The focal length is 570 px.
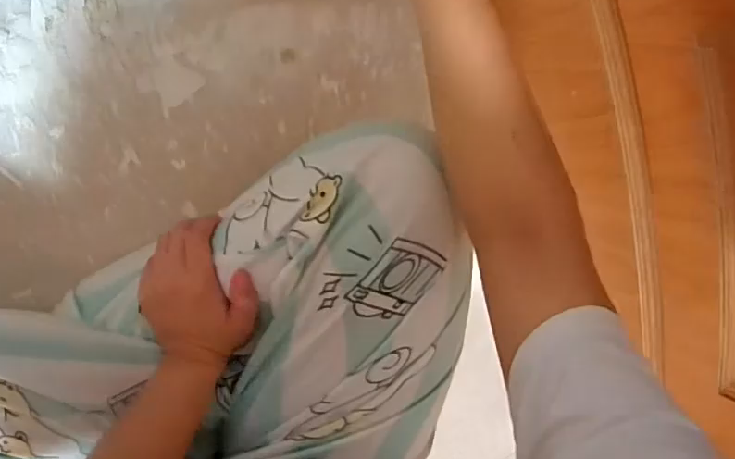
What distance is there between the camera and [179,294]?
1.309 feet

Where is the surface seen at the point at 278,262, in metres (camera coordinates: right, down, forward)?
(-0.062, 0.024, 0.398)

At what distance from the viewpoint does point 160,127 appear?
0.489 meters

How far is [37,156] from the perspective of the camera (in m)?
0.450

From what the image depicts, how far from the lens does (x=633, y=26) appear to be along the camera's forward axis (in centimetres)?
40.2

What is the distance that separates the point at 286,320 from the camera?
40.4cm

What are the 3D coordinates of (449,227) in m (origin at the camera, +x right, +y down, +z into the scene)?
(0.059, -0.001, 0.409)

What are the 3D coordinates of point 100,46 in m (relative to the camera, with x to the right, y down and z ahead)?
(-0.240, -0.157, 0.450)

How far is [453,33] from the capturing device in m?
0.327

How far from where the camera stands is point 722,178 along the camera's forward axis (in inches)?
14.92

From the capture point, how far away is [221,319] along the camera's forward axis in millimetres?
406

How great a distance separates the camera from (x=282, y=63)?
0.519 m
